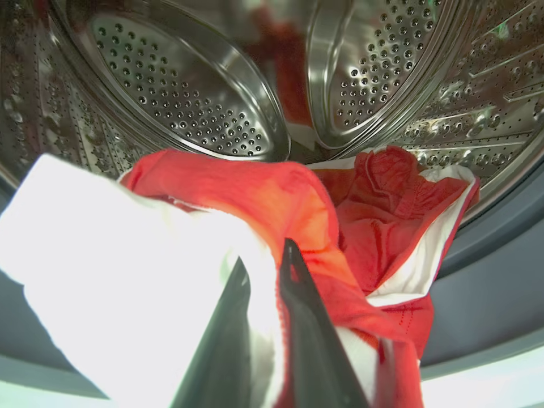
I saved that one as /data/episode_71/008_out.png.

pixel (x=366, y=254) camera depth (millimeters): 208
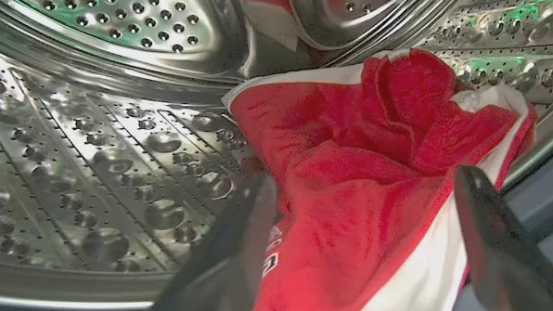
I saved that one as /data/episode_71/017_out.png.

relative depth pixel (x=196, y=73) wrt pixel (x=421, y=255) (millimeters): 283
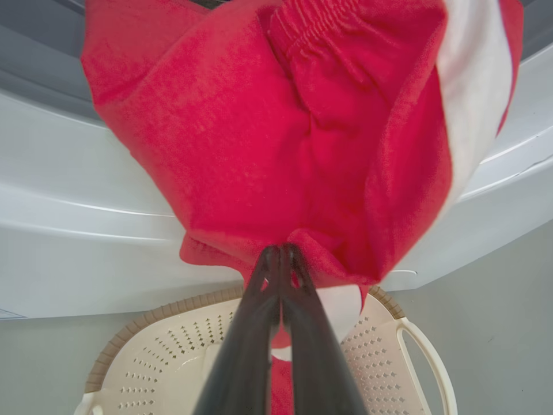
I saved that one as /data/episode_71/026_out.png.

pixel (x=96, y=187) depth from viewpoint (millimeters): 168
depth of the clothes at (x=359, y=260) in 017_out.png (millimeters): 174
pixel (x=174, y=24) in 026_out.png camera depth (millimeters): 115
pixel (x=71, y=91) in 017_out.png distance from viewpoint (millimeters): 413
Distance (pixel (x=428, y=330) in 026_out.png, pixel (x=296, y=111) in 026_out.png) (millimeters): 440
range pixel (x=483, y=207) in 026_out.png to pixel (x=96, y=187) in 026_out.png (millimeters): 281
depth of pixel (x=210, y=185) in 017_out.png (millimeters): 368
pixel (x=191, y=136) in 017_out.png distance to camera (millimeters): 409
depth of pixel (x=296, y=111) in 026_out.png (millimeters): 117
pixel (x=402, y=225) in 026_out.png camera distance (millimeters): 97
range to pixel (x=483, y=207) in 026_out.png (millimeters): 222
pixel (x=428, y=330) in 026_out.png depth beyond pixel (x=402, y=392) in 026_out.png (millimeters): 143
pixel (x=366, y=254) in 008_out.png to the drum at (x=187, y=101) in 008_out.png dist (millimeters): 333
